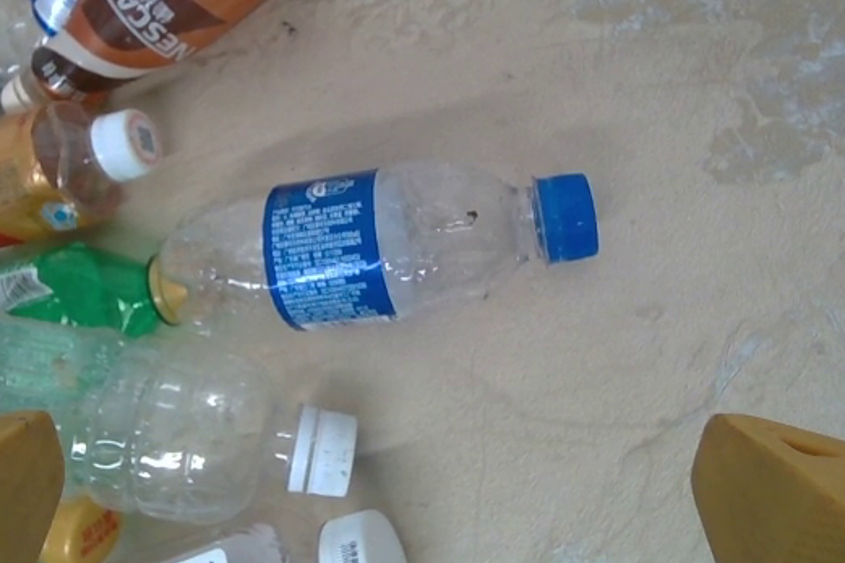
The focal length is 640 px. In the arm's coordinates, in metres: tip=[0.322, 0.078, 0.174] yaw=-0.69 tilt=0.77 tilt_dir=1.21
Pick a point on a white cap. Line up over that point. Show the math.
White cap: at (325, 453)
Where the gripper would land: (507, 404)
Gap right in the picture ≈ -0.061 m
Gap up in the picture ≈ -0.017 m
Picture right, in the arm's axes = (cos(yaw), sin(yaw)) = (cos(-0.69), sin(-0.69)) = (0.771, -0.637)
Picture up, in the arm's axes = (-sin(yaw), cos(yaw)) = (0.637, 0.771)
Move = gap right × picture right + gap up × picture up = -0.061 × (0.771, -0.637) + (-0.017) × (0.637, 0.771) = (-0.058, 0.026) m
New position = tip + move = (0.322, 0.078) + (-0.058, 0.026) = (0.264, 0.104) m
Distance to move = √((-0.058)² + 0.026²) = 0.064 m
Lined up before moving (within 0.02 m)? 0.064 ≥ 0.02, so no
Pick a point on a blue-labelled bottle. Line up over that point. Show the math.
Blue-labelled bottle: at (377, 242)
Where the gripper would land: (507, 404)
Gap right in the picture ≈ -0.034 m
Gap up in the picture ≈ 0.054 m
Picture right, in the arm's axes = (cos(yaw), sin(yaw)) = (cos(-0.69), sin(-0.69)) = (0.771, -0.637)
Picture up, in the arm's axes = (-sin(yaw), cos(yaw)) = (0.637, 0.771)
Move = gap right × picture right + gap up × picture up = -0.034 × (0.771, -0.637) + 0.054 × (0.637, 0.771) = (0.008, 0.063) m
New position = tip + move = (0.322, 0.078) + (0.008, 0.063) = (0.330, 0.141) m
Distance to move = √(0.008² + 0.063²) = 0.064 m
Lined up before moving (within 0.02 m)? 0.064 ≥ 0.02, so no
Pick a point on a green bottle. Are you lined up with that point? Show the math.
Green bottle: at (38, 291)
Where the gripper would land: (507, 404)
Gap right in the picture ≈ -0.190 m
Gap up in the picture ≈ 0.045 m
Picture right, in the arm's axes = (cos(yaw), sin(yaw)) = (cos(-0.69), sin(-0.69)) = (0.771, -0.637)
Picture up, in the arm's axes = (-sin(yaw), cos(yaw)) = (0.637, 0.771)
Move = gap right × picture right + gap up × picture up = -0.190 × (0.771, -0.637) + 0.045 × (0.637, 0.771) = (-0.118, 0.156) m
New position = tip + move = (0.322, 0.078) + (-0.118, 0.156) = (0.204, 0.234) m
Distance to move = √((-0.118)² + 0.156²) = 0.196 m
Lined up (within 0.02 m)? 0.196 ≥ 0.02, so no
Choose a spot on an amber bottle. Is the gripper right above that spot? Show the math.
Amber bottle: at (12, 176)
Where the gripper would land: (507, 404)
Gap right in the picture ≈ -0.196 m
Gap up in the picture ≈ 0.092 m
Picture right, in the arm's axes = (cos(yaw), sin(yaw)) = (cos(-0.69), sin(-0.69)) = (0.771, -0.637)
Picture up, in the arm's axes = (-sin(yaw), cos(yaw)) = (0.637, 0.771)
Move = gap right × picture right + gap up × picture up = -0.196 × (0.771, -0.637) + 0.092 × (0.637, 0.771) = (-0.093, 0.196) m
New position = tip + move = (0.322, 0.078) + (-0.093, 0.196) = (0.229, 0.274) m
Distance to move = √((-0.093)² + 0.196²) = 0.217 m
Lined up (within 0.02 m)? 0.217 ≥ 0.02, so no
